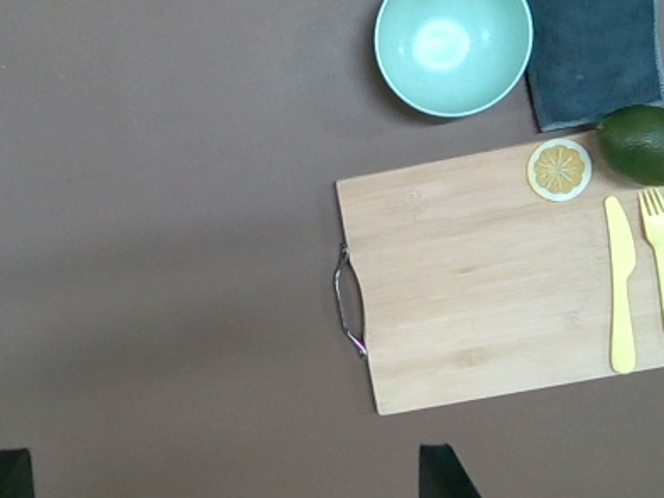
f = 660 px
**Should a person facing the camera turn left to look at the cutting board near (484, 276)?**
yes

**If x were measured rightward from the left edge, which of the cutting board near (484, 276) and the image centre would have the higher x, the object or the centre?**
the object

